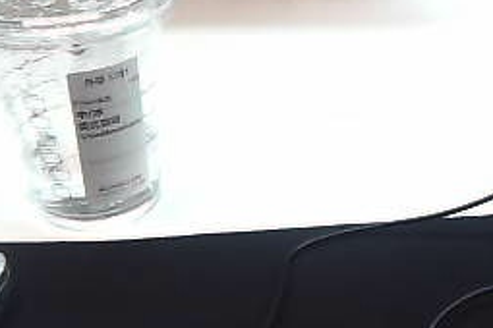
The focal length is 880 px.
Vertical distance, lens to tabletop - 9 inches
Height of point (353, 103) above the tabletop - 0 inches
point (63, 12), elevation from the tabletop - 4 inches
